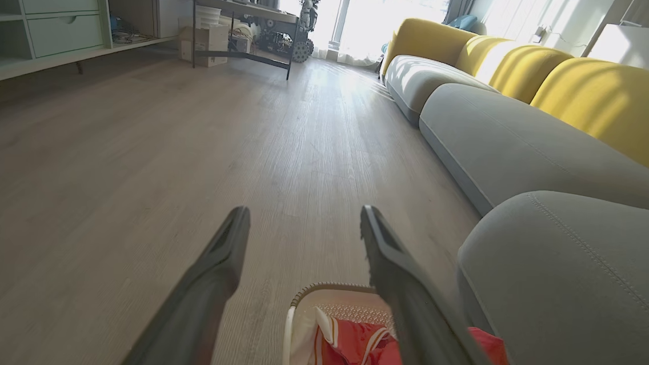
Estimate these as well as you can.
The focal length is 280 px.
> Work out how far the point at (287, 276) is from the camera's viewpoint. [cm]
67.5 centimeters.
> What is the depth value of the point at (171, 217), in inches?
29.3 inches.
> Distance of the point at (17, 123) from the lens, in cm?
93.9 centimeters.
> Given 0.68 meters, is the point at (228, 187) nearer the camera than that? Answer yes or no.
No.
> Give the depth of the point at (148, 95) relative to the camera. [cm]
141.6 centimeters.
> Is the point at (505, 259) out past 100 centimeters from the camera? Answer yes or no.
No.
